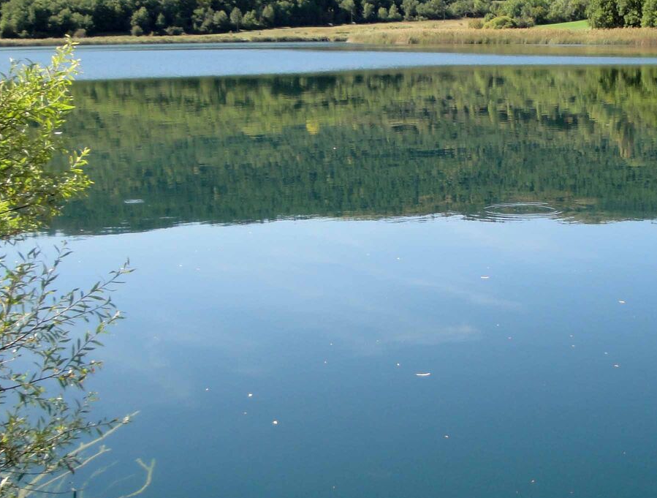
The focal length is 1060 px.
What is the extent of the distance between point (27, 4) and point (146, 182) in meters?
63.4

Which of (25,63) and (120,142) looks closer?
(25,63)

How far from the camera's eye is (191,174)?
19648 millimetres

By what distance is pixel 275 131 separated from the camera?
2460 cm

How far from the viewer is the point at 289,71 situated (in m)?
46.7

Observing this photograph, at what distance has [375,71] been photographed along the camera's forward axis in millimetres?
45915

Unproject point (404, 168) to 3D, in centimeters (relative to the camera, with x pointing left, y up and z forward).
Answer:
(-139, 145, 1917)

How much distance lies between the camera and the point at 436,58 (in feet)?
179

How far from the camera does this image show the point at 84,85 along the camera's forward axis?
41516 mm

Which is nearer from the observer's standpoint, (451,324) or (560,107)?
(451,324)

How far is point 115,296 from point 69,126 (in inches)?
639

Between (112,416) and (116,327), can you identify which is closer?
(112,416)

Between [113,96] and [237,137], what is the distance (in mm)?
12896

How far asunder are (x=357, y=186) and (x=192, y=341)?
848cm

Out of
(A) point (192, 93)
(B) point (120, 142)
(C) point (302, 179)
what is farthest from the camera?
(A) point (192, 93)

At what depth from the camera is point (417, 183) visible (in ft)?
57.6

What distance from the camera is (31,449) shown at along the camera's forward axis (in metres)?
6.50

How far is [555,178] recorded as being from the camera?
17752mm

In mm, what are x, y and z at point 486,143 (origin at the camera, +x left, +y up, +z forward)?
(-3300, 2197, 21962)

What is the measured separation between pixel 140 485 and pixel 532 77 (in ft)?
119

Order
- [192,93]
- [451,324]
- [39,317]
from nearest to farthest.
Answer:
[39,317] < [451,324] < [192,93]

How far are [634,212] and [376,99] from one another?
18252 millimetres

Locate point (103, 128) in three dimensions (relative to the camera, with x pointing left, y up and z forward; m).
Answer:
(5.35, 2.88, 26.34)
